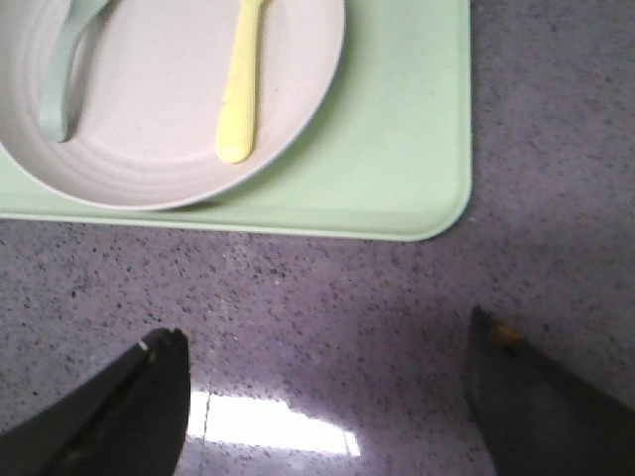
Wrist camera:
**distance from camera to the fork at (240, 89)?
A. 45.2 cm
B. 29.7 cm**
B

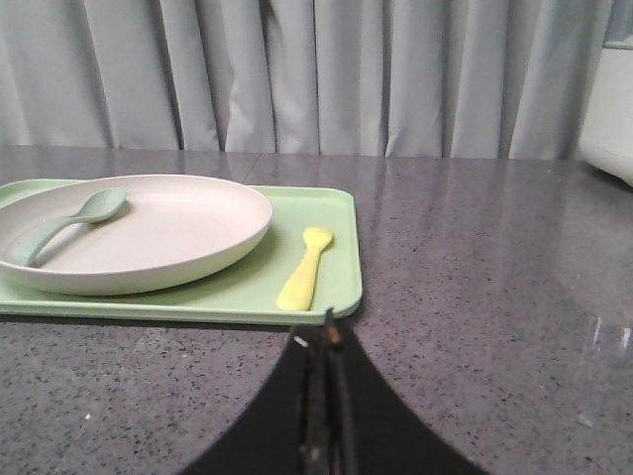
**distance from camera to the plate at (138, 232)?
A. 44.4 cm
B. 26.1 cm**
A

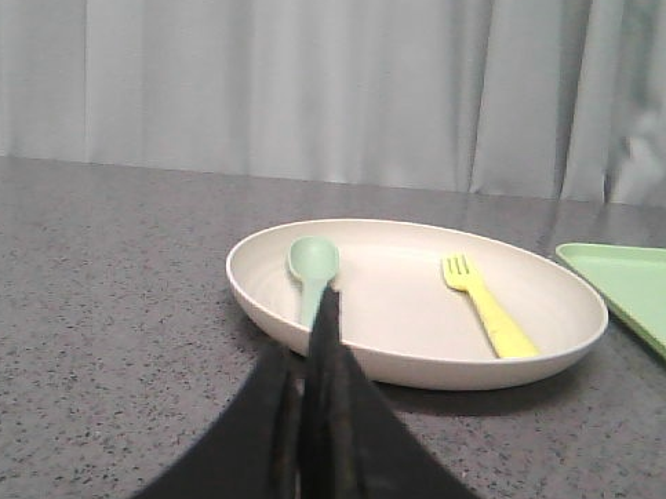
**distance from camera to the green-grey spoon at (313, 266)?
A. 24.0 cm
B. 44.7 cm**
B

